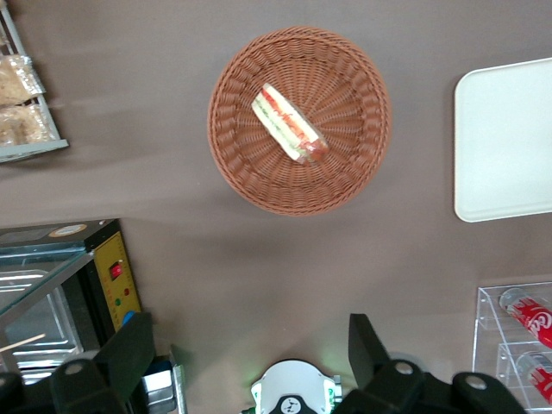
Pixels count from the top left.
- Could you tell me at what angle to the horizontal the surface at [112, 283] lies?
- around 90°
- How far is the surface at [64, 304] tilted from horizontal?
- around 3°
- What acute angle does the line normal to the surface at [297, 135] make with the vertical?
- around 42°
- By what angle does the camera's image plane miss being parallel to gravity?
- around 73°
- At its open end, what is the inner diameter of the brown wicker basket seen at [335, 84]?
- around 273mm
